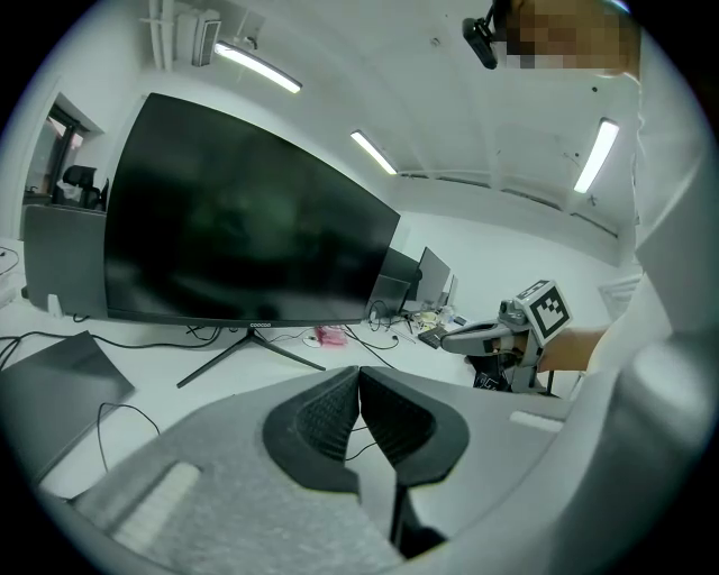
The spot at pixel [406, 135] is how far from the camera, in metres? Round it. Around 2.47 m.
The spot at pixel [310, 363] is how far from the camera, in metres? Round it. Around 0.41 m.
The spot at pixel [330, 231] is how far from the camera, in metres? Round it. Around 0.36 m.
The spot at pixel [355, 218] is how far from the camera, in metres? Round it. Around 0.39 m.
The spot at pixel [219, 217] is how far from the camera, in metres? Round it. Around 0.22 m.
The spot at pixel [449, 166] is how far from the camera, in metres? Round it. Around 2.97 m.
